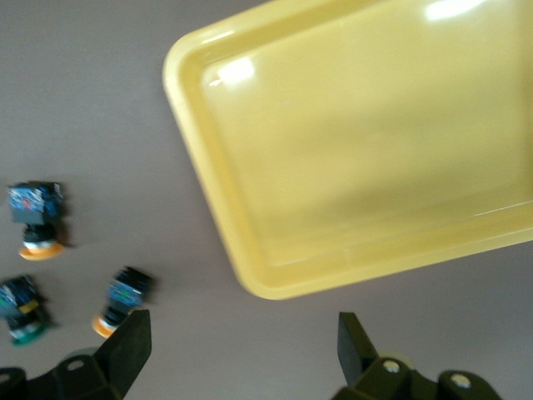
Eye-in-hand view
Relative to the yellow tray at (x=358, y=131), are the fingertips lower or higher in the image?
Lower.
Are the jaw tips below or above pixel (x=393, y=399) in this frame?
Above.
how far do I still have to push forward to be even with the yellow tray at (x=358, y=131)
Around 15.5 centimetres.
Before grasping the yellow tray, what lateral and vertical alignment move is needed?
9.8 centimetres right and 10.9 centimetres up.
